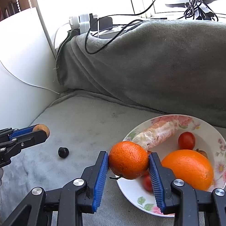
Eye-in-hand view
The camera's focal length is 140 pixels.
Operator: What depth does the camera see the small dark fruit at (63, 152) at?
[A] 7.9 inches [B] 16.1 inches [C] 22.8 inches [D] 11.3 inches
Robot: [D]
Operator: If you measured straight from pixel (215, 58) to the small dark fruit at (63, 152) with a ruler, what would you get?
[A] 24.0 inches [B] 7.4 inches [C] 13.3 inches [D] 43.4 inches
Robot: [C]
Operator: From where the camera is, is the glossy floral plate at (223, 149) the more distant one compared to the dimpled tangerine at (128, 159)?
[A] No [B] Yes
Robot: [B]
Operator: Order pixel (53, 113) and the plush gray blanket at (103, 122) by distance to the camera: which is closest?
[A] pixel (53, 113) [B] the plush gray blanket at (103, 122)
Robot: [B]
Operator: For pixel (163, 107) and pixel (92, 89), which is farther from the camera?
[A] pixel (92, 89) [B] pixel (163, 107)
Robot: [A]
